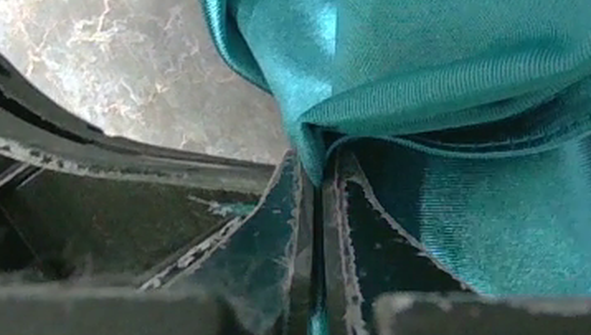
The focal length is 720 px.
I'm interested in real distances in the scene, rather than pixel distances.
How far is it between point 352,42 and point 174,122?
13.4 cm

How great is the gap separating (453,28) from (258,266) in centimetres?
5.6

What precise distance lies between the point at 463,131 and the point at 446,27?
0.023 m

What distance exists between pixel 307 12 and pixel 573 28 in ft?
0.219

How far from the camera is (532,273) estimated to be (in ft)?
0.457

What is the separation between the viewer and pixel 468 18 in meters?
0.117

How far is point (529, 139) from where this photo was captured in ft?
0.420

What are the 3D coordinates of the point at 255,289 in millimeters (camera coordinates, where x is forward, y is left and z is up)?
(81, 4, -13)

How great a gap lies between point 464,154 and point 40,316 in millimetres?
109

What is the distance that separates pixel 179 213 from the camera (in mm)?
167

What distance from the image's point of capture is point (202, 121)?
0.794ft

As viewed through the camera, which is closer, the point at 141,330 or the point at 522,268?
the point at 141,330

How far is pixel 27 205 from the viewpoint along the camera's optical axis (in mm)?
166

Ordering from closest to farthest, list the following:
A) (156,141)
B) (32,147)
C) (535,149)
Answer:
(535,149) < (32,147) < (156,141)

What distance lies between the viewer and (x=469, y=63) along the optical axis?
0.119 meters

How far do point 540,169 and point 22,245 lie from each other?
0.374 ft

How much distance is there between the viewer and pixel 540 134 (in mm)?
127

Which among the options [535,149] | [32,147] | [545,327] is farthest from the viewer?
[32,147]

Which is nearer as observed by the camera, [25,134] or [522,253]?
[522,253]

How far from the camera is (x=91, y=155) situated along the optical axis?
0.164m

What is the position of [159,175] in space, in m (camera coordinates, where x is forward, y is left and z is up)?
(0.164, 0.030, -0.001)

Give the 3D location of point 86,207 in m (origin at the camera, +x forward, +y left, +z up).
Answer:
(0.166, 0.047, -0.009)

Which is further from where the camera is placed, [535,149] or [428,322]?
[535,149]
